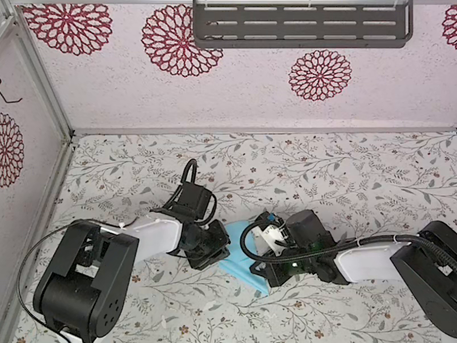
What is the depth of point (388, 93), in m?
1.193
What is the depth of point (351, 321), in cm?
88.8
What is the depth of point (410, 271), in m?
0.539
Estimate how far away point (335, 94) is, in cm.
120.6
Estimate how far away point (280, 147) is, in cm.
120.7
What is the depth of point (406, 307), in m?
0.905
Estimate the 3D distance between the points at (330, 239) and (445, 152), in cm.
58.4
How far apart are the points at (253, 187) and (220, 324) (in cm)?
37.1
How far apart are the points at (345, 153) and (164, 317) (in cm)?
64.9
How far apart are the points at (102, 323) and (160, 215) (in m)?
0.250
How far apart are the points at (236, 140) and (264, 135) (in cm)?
8.3
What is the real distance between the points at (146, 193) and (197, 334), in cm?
39.8
